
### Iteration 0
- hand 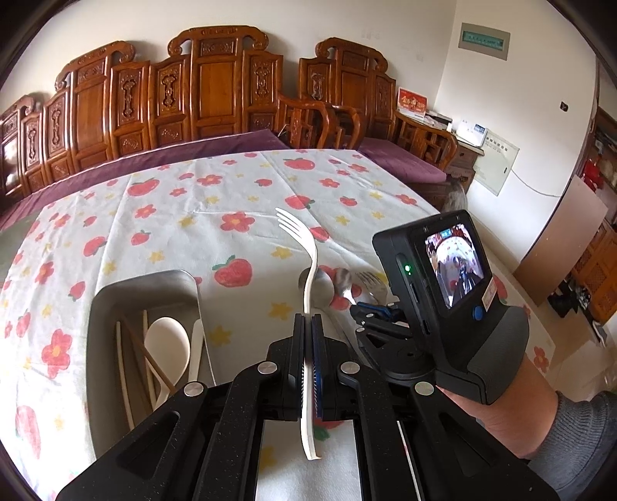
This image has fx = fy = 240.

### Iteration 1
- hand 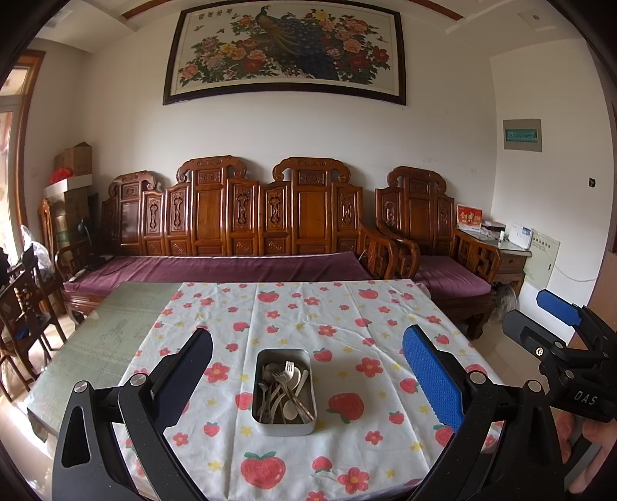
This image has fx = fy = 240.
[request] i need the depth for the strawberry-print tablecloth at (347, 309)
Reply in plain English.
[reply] From the lens, the strawberry-print tablecloth at (347, 309) is about 796 millimeters away.
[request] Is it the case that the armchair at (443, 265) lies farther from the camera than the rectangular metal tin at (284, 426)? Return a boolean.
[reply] true
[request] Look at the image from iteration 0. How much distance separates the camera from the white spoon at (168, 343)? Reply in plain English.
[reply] Along the camera's viewing axis, the white spoon at (168, 343) is 179 millimeters out.
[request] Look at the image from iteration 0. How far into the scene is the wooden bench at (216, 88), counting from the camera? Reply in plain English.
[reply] The camera is separated from the wooden bench at (216, 88) by 873 millimeters.
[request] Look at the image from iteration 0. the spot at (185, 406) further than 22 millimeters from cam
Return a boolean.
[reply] true
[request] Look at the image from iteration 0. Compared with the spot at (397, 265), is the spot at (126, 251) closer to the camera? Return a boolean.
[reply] false
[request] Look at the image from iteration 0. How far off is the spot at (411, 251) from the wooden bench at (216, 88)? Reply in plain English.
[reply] Going straight from the wooden bench at (216, 88) to the spot at (411, 251) covers 1247 millimeters.
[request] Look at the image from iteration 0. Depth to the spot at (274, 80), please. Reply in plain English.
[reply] Relative to the camera, the spot at (274, 80) sits at a depth of 965 millimeters.
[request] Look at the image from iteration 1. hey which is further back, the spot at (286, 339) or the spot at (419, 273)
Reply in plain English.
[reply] Comparing the spot at (286, 339) with the spot at (419, 273), the object at greater depth is the spot at (419, 273).
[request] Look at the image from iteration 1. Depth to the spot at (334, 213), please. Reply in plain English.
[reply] As far as I can tell, the spot at (334, 213) is 1555 millimeters from the camera.
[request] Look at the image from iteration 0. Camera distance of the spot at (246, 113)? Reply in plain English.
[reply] The distance from the camera to the spot at (246, 113) is 1008 millimeters.
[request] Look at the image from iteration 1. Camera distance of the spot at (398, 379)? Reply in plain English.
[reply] The spot at (398, 379) lies at roughly 499 millimeters from the camera.
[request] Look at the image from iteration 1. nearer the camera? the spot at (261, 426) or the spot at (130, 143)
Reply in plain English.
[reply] Looking at the spot at (261, 426) and the spot at (130, 143), what sits nearer the lens is the spot at (261, 426).
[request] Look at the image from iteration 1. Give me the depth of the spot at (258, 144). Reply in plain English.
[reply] The camera's distance to the spot at (258, 144) comes out to 1440 millimeters.
